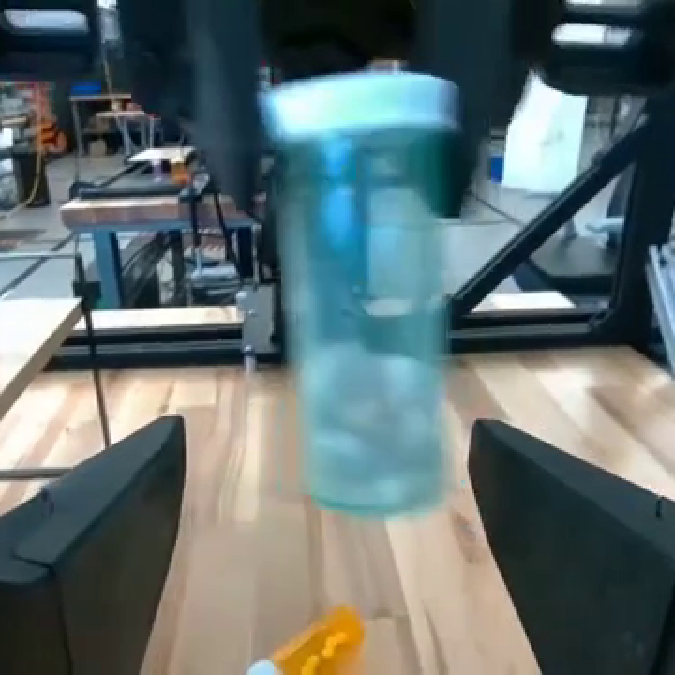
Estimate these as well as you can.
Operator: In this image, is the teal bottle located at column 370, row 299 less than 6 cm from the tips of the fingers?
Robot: yes
